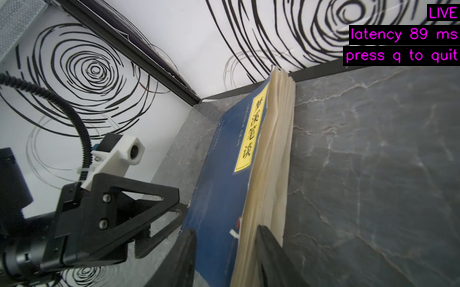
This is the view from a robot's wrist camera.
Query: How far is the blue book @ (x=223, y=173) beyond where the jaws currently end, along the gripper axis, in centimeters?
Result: About 7.3 centimeters.
